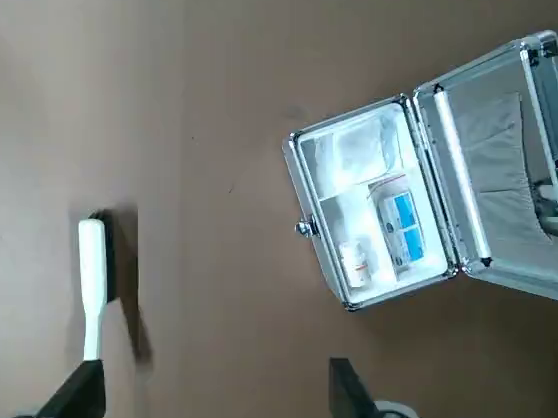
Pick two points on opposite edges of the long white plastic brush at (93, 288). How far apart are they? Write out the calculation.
Actual span ≈ 4.2 cm
Endpoints: (81, 289), (107, 288)
Span in pixels = √((107 - 81)² + (289 - 288)²) = 26 px
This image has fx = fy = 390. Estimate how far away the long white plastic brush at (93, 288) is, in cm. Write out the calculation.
Depth = focal length · actual span / span in pixels = 390 · 4.2 / 26 = 63.0 cm
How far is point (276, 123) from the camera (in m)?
0.601
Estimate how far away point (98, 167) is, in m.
0.609
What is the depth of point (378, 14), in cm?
58.2
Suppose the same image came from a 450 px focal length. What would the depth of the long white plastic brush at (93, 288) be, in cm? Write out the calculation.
Depth = focal length · actual span / span in pixels = 450 · 4.2 / 26 = 72.7 cm
